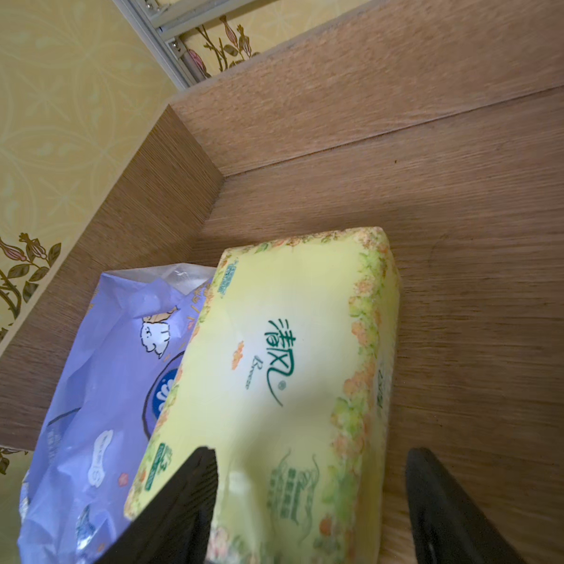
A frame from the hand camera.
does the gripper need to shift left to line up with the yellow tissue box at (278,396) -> yes
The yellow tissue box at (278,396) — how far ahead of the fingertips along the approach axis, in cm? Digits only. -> 2.0
